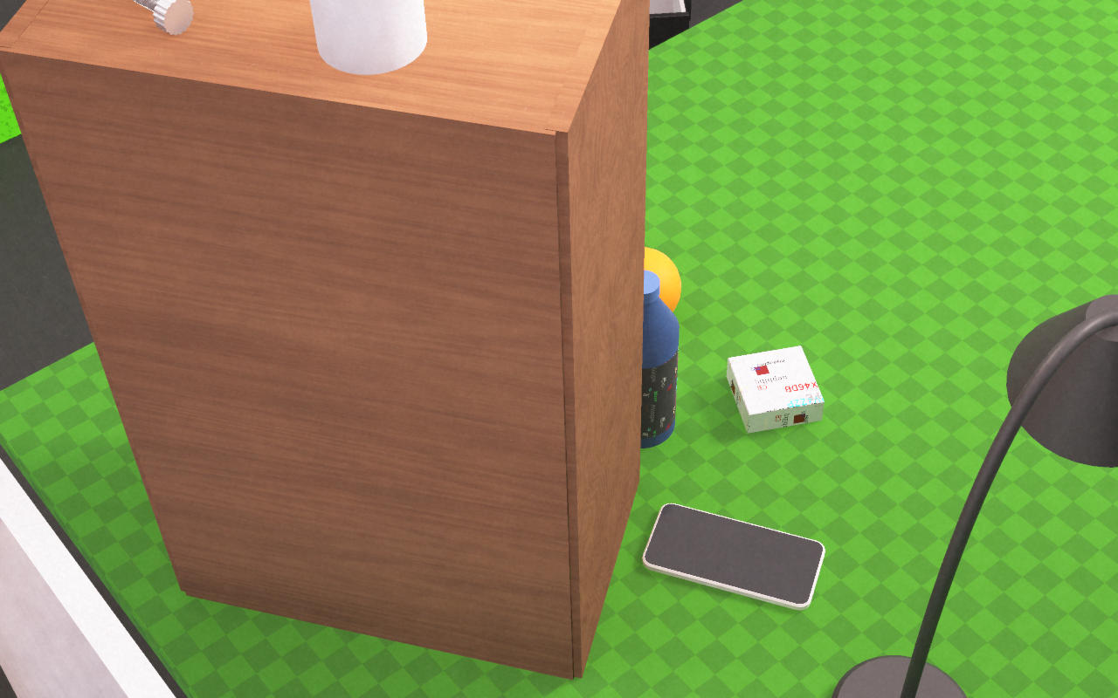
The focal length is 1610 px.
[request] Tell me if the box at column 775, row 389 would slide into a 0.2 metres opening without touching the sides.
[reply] Yes
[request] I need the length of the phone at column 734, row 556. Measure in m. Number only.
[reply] 0.15
